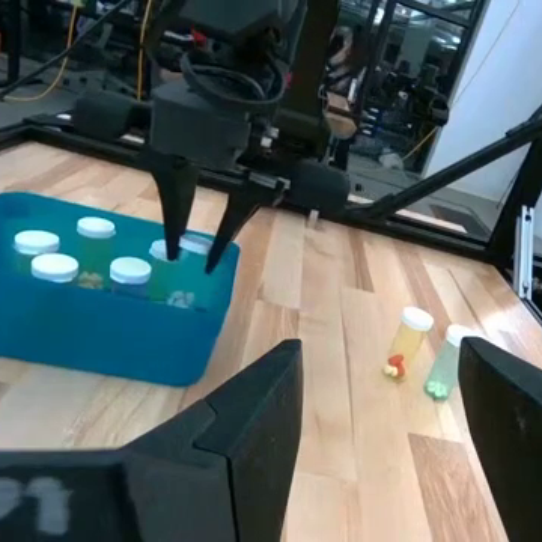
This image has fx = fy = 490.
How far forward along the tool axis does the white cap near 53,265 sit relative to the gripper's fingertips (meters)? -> The white cap near 53,265: 0.200 m.
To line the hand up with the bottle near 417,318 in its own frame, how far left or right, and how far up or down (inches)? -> In the gripper's frame, pointing the fingers straight at the bottle near 417,318 calls for a shift of 2.1 in to the right and 4.7 in down.
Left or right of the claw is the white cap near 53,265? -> Left!
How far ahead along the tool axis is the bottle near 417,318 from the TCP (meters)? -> About 0.278 m.
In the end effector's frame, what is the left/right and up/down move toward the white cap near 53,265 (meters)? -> The gripper should go 0.198 m to the left and 0.046 m down.
